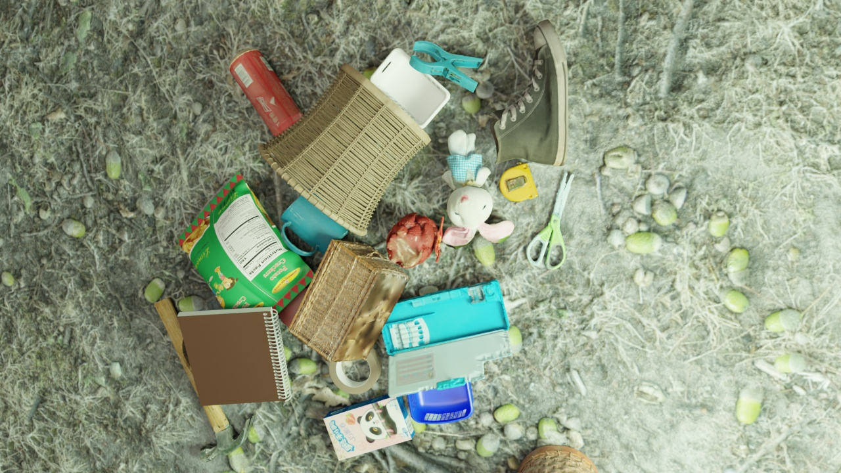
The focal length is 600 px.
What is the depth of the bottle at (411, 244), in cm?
103.7
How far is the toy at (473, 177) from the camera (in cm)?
102.0
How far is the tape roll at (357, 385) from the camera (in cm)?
112.6
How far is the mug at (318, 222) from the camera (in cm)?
108.1
